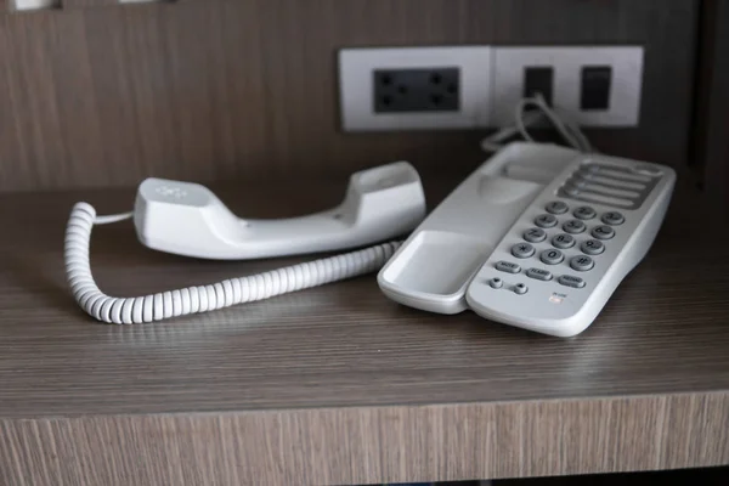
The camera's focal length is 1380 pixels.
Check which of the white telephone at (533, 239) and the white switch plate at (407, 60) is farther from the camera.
The white switch plate.
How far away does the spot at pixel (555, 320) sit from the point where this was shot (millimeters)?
About 830 mm.
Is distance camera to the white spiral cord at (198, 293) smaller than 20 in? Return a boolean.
False
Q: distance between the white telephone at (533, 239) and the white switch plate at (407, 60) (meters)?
About 0.241 m.
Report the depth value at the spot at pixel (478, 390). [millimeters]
About 800 mm.
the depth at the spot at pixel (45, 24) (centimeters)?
About 105.0 cm.
